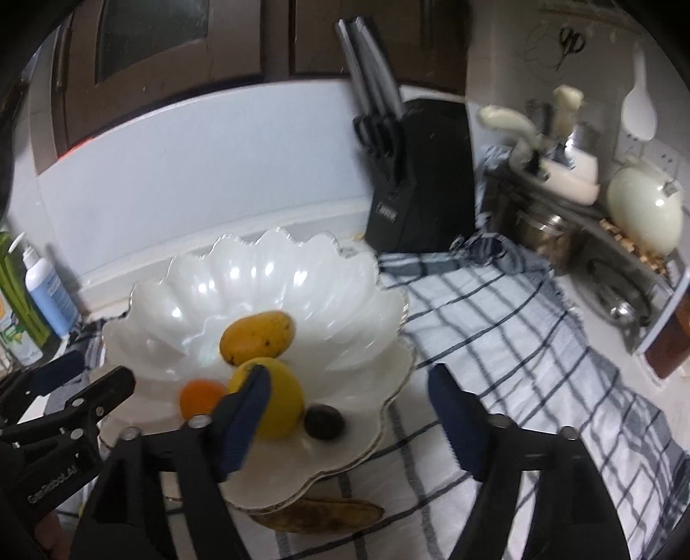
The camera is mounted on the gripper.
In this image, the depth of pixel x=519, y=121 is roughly 21.7 cm.
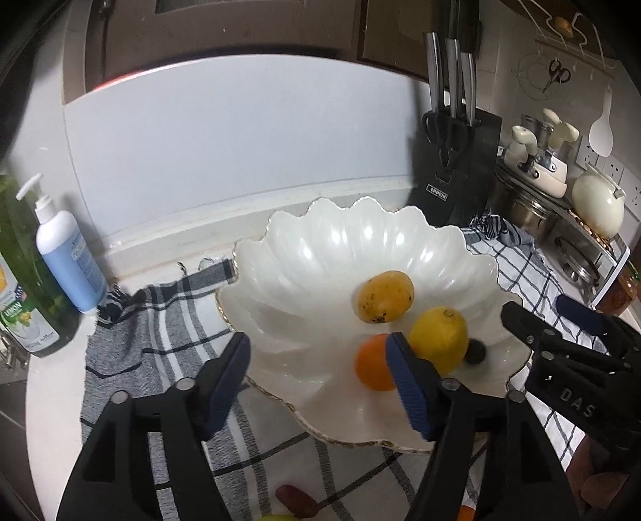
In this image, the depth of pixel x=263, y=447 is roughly 15.3 cm.
